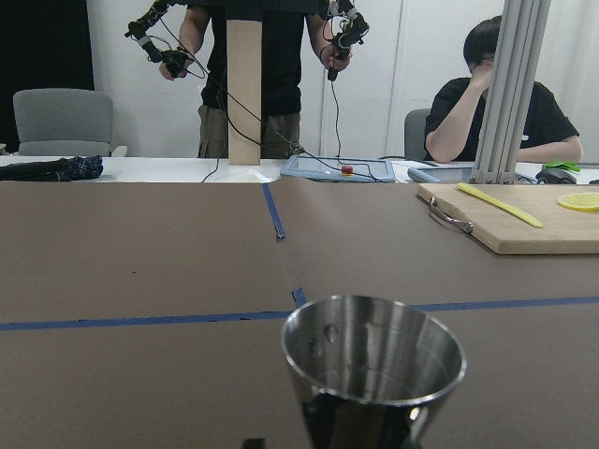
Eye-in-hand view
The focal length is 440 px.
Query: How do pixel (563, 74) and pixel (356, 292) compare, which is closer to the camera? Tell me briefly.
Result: Pixel (356, 292), by the look of it.
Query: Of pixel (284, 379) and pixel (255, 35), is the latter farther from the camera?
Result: yes
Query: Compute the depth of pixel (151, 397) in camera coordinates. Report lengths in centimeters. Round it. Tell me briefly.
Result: It's about 25 cm away.
